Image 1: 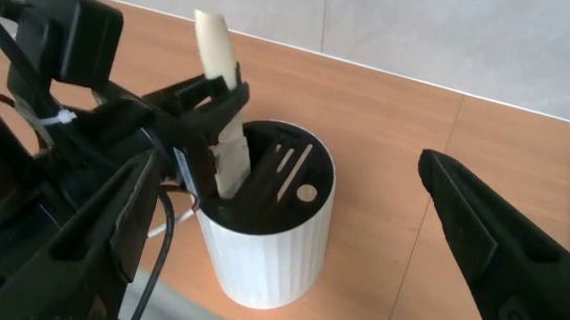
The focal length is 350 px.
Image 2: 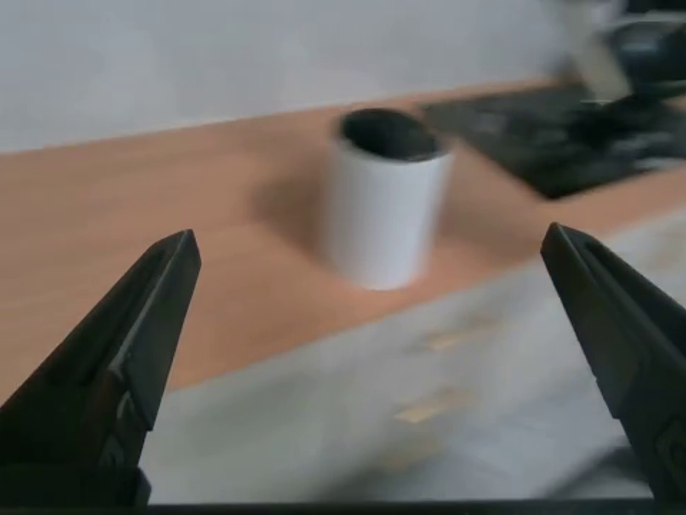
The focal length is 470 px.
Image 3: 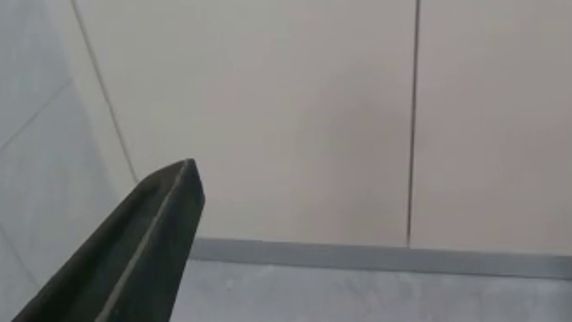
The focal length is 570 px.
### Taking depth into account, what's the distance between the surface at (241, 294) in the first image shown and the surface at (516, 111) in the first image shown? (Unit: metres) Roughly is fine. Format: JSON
{"value_m": 0.61}

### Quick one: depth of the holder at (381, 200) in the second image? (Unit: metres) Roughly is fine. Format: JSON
{"value_m": 0.54}

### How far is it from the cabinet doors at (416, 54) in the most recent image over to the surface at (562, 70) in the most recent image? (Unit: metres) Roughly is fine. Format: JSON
{"value_m": 0.17}

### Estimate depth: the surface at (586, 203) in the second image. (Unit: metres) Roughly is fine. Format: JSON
{"value_m": 0.89}

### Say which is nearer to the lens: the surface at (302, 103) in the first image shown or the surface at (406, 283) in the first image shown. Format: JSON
{"value": "surface at (406, 283) in the first image shown"}

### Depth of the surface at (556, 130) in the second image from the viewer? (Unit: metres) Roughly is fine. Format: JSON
{"value_m": 1.11}

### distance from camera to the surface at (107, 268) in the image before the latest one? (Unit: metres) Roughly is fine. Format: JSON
{"value_m": 0.60}

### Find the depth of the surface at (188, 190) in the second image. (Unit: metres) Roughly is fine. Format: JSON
{"value_m": 0.74}

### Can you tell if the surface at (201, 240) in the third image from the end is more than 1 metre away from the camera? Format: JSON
{"value": false}

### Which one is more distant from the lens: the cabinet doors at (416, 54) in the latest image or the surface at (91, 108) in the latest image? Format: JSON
{"value": "surface at (91, 108) in the latest image"}

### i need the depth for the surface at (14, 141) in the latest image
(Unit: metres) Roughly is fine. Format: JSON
{"value_m": 0.68}

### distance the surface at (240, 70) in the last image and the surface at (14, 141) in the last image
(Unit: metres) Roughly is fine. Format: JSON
{"value_m": 0.26}

